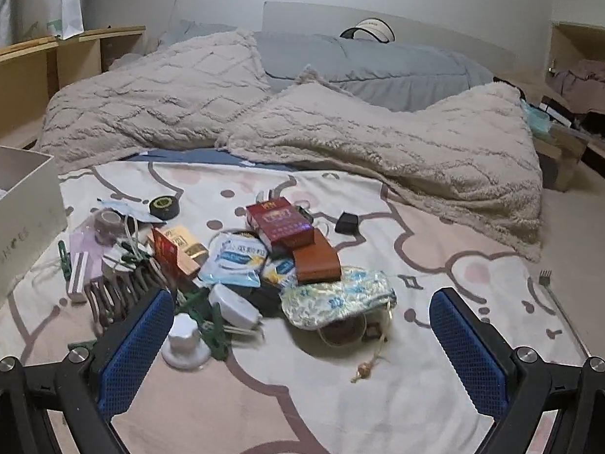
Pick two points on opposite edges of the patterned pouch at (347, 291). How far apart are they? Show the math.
Actual size ≈ 10.2 cm
Edge pixels: (283, 311), (387, 280)
Size in the image = √((387 - 283)² + (311 - 280)²) = 109 px
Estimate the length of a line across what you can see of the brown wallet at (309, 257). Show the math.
Actual size ≈ 4.4 cm
Edge pixels: (294, 260), (336, 252)
Size in the image = √((336 - 294)² + (260 - 252)²) = 43 px
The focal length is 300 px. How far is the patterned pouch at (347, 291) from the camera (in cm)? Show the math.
Distance = focal length × actual size / size in the image = 300 × 10.2 / 109 = 28.1 cm
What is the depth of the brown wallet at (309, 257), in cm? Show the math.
Distance = focal length × actual size / size in the image = 300 × 4.4 / 43 = 30.7 cm
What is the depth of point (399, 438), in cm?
17.9
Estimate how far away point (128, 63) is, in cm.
78.1
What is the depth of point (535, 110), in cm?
61.0
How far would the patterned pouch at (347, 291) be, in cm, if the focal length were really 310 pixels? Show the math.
Distance = focal length × actual size / size in the image = 310 × 10.2 / 109 = 29.0 cm
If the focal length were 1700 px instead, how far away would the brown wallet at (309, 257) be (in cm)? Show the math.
Distance = focal length × actual size / size in the image = 1700 × 4.4 / 43 = 174.0 cm
